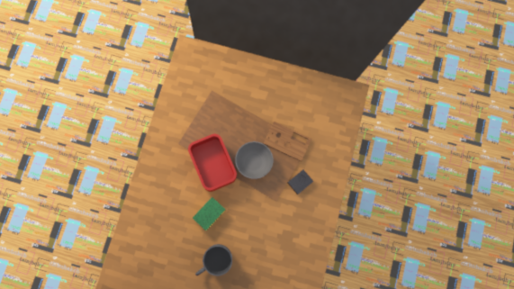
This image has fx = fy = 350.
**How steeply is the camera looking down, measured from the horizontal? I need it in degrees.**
76

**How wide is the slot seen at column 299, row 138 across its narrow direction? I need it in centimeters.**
2.6

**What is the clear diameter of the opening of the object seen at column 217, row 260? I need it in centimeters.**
8.3

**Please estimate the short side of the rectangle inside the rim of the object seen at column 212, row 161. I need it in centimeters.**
10.2

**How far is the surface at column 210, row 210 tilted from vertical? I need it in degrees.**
90

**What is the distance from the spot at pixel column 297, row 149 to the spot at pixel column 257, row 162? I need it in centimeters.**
14.2

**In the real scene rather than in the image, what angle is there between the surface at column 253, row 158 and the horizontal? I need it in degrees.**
1

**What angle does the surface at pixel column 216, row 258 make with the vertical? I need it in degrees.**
90

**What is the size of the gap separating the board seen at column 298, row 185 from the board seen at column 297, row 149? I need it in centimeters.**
2.8

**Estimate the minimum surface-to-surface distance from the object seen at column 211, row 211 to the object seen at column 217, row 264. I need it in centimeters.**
5.2

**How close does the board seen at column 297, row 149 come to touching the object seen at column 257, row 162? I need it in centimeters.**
2.2

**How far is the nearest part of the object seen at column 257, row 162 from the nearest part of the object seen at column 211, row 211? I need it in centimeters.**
12.0

